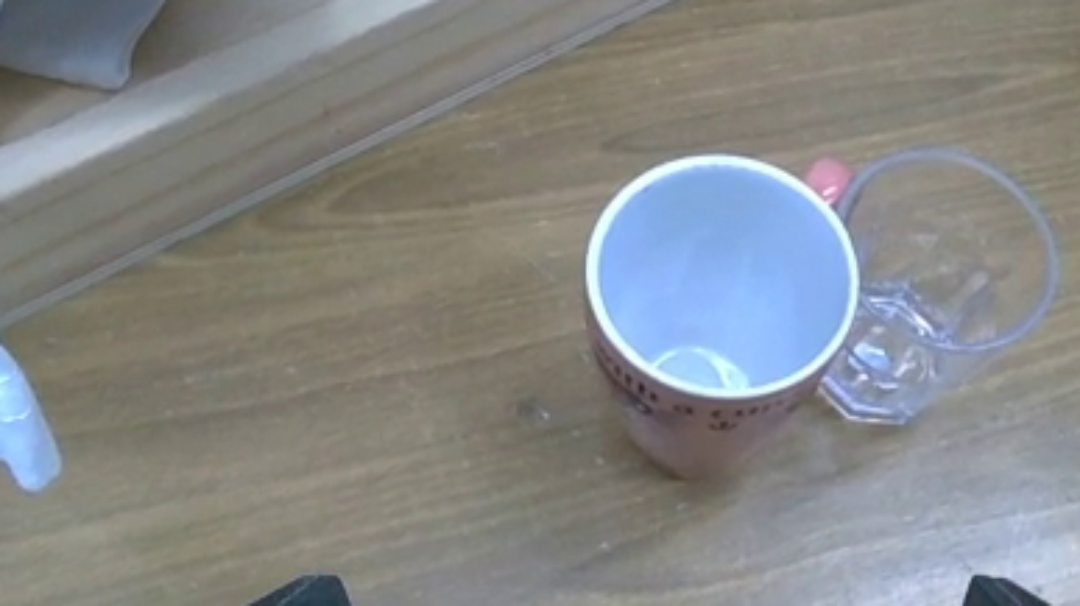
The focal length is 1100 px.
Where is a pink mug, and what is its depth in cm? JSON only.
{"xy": [721, 261], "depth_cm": 31.3}
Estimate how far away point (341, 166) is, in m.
0.370
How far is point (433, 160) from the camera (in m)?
0.375
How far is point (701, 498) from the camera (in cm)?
34.3
